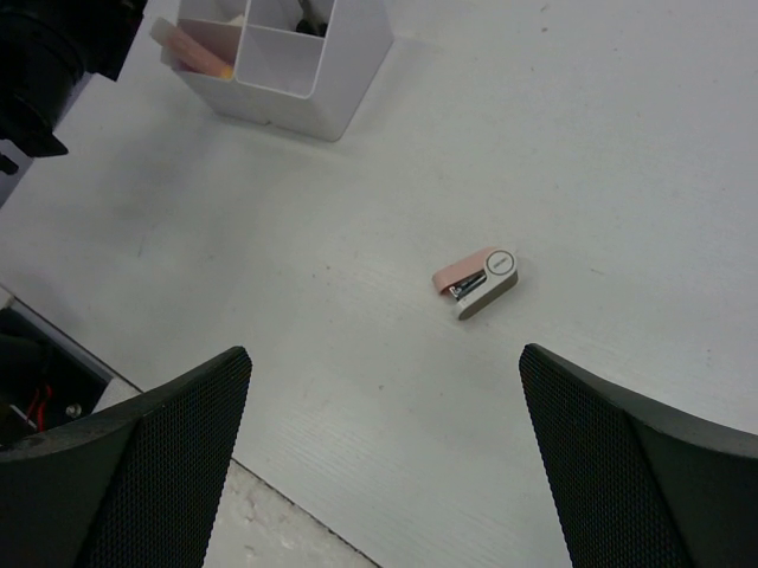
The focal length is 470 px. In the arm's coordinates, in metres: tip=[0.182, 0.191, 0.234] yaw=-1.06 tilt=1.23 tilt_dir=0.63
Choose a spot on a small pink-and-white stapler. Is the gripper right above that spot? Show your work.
Small pink-and-white stapler: at (477, 278)
Spot straight below the gripper: (476, 408)
Offset right in the image: about 0.009 m
Offset up in the image: about 0.097 m
Image right, in the arm's axes = (cos(yaw), sin(yaw)) = (cos(-1.06), sin(-1.06)) = (0.489, -0.872)
Image up, in the arm's axes = (-sin(yaw), cos(yaw)) = (0.872, 0.489)
Move = offset right * image right + offset up * image up = 0.009 * (0.489, -0.872) + 0.097 * (0.872, 0.489) = (0.089, 0.040) m
New position = tip + move = (0.182, 0.191) + (0.089, 0.040) = (0.271, 0.231) m
Distance to move = sqrt(0.089^2 + 0.040^2) = 0.098 m
Lined up (within 0.02 m)? 0.098 >= 0.02, so no
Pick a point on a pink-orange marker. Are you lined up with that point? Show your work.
Pink-orange marker: at (204, 62)
Spot straight below the gripper: (476, 408)
Offset right in the image: about -0.243 m
Offset up in the image: about 0.339 m
Image right, in the arm's axes = (cos(yaw), sin(yaw)) = (cos(-1.06), sin(-1.06)) = (0.489, -0.872)
Image up, in the arm's axes = (-sin(yaw), cos(yaw)) = (0.872, 0.489)
Move = offset right * image right + offset up * image up = -0.243 * (0.489, -0.872) + 0.339 * (0.872, 0.489) = (0.177, 0.378) m
New position = tip + move = (0.182, 0.191) + (0.177, 0.378) = (0.359, 0.569) m
Distance to move = sqrt(0.177^2 + 0.378^2) = 0.417 m
Lined up (within 0.02 m)? 0.417 >= 0.02, so no
